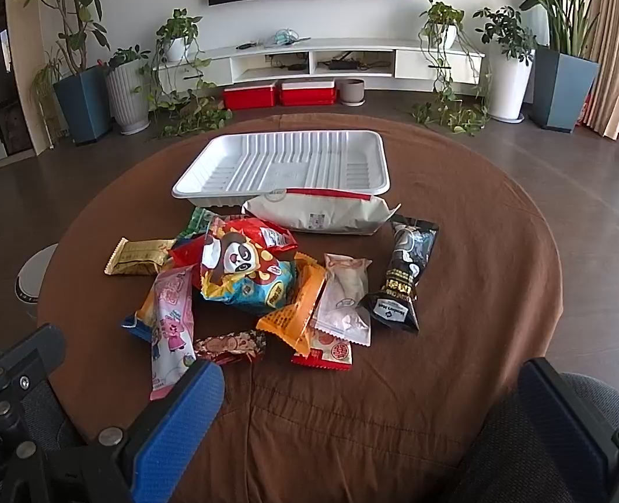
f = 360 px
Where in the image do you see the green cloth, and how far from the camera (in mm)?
No green cloth in this image
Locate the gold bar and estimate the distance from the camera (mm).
(136,257), 356 millimeters
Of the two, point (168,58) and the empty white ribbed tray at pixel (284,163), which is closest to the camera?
The empty white ribbed tray at pixel (284,163)
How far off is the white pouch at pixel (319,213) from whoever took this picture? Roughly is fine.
~367 millimeters
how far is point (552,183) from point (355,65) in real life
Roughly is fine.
~1378 millimeters
